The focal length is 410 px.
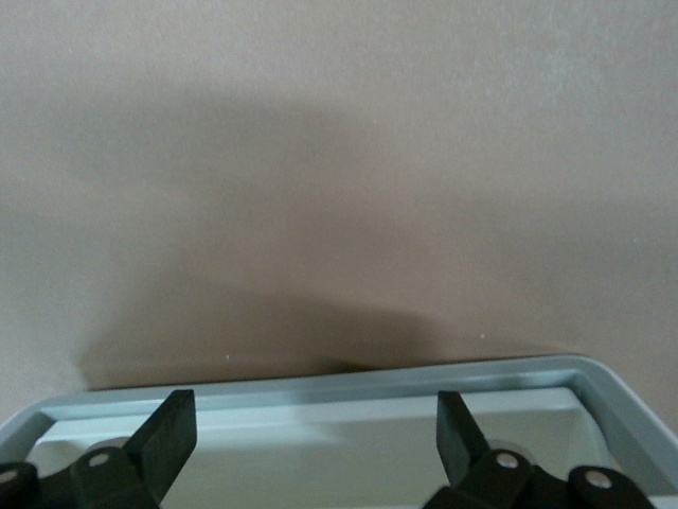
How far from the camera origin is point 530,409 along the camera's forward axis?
16.9 cm

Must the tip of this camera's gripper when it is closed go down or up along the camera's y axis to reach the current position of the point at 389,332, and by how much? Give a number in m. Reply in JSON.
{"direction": "up", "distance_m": 0.028}

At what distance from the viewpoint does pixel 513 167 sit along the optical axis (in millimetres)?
159

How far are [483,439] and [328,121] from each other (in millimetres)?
122

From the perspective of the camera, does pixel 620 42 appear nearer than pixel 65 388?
Yes

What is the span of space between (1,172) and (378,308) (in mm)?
177

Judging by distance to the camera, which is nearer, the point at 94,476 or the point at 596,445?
the point at 94,476

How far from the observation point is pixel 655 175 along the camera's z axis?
0.155m

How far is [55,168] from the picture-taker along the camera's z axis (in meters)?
0.176

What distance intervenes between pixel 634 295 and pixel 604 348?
0.028 metres

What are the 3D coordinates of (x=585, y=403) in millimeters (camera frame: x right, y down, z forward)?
(102, 61, 171)

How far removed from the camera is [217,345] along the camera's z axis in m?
0.203

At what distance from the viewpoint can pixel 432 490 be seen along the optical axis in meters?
0.187

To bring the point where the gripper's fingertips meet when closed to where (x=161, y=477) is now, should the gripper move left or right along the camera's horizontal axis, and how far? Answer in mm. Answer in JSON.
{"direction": "left", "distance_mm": 44}

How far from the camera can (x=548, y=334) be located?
0.184m

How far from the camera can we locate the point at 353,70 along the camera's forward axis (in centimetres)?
15.1

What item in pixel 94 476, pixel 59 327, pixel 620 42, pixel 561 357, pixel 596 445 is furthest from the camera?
pixel 59 327

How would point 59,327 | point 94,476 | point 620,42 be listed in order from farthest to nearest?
1. point 59,327
2. point 620,42
3. point 94,476

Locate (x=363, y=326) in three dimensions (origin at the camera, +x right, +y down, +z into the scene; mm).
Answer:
(10, 31, 191)

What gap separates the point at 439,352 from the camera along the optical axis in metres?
0.193

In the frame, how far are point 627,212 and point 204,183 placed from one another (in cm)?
17.2

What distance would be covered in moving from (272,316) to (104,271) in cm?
8.3

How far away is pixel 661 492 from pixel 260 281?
16.5cm

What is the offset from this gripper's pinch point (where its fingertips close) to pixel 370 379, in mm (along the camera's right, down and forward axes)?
(23, -7, 26)

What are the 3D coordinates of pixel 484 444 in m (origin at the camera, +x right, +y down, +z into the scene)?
(0.040, 0.052, 0.115)

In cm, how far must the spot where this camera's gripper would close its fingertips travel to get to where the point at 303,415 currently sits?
2.1

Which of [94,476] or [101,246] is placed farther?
[101,246]
